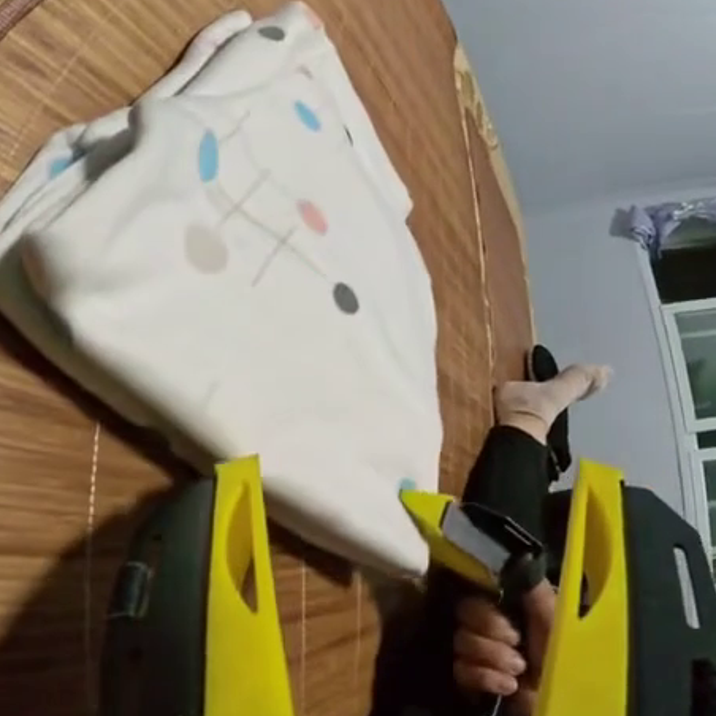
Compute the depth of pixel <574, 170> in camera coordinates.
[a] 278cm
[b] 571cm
a

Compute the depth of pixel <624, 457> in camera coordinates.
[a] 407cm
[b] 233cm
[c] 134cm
b

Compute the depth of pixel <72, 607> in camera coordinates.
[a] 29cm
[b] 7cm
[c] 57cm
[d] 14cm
d

